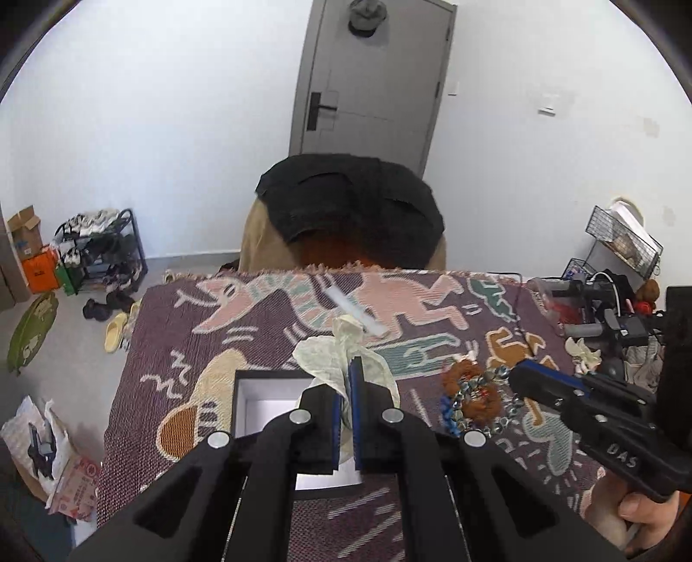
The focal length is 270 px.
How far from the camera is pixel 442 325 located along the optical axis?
0.414 metres

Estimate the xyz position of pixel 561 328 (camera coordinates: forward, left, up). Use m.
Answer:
(0.437, -0.469, -0.070)

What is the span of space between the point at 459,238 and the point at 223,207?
1.420m

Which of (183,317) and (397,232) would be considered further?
(397,232)

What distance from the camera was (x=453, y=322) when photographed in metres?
0.423

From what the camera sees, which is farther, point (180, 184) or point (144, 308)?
point (180, 184)

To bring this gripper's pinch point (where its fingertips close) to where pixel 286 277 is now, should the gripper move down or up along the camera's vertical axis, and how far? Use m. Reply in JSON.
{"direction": "up", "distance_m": 0.064}

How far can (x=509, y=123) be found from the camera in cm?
87.1

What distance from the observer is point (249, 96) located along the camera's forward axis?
1071 millimetres

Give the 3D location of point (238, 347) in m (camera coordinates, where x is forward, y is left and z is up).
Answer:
(0.320, 0.140, -0.067)

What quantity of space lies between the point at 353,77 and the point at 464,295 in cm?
141.2

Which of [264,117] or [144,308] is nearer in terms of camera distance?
[144,308]

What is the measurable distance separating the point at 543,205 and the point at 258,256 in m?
1.061

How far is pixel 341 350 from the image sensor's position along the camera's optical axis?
0.110 metres

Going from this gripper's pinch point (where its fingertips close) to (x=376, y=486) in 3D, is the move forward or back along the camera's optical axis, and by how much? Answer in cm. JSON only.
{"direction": "forward", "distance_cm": 8.1}

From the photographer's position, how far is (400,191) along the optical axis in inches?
24.44

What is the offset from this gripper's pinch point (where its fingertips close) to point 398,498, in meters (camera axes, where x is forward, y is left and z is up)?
(0.071, -0.051, -0.164)

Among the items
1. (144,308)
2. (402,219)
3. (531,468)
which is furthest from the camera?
(402,219)

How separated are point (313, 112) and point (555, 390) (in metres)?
1.589

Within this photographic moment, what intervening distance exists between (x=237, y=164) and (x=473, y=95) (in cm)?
140.9

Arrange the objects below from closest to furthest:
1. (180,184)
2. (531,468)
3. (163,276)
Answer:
(531,468)
(180,184)
(163,276)

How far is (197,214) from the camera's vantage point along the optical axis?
1436 millimetres

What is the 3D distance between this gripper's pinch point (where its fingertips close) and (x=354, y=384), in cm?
3.6

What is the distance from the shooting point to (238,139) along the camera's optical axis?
1.223 m

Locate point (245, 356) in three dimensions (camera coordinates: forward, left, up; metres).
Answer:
(0.313, 0.128, -0.076)

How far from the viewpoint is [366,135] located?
1.401 m

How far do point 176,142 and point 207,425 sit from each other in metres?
1.570
